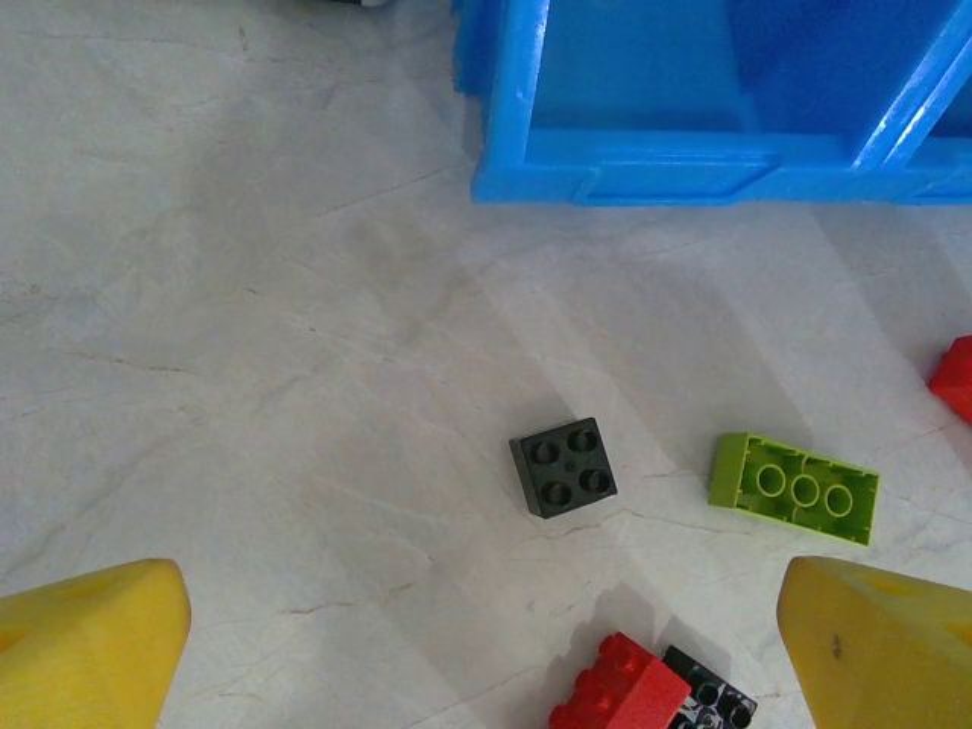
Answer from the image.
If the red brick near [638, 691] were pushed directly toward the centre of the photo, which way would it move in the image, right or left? left
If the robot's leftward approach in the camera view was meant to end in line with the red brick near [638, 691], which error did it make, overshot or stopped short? overshot
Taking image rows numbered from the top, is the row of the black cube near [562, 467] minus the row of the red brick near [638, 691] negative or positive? negative
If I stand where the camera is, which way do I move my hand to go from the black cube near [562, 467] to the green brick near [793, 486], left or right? right
